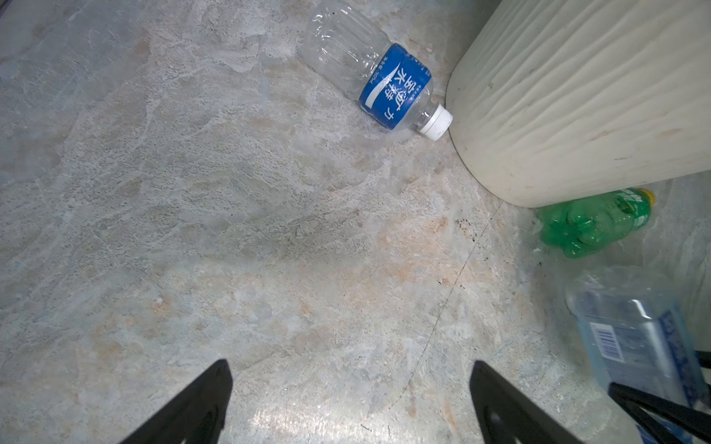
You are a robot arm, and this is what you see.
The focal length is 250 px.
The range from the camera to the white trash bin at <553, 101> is 7.8 inches.
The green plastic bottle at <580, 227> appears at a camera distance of 10.8 inches.
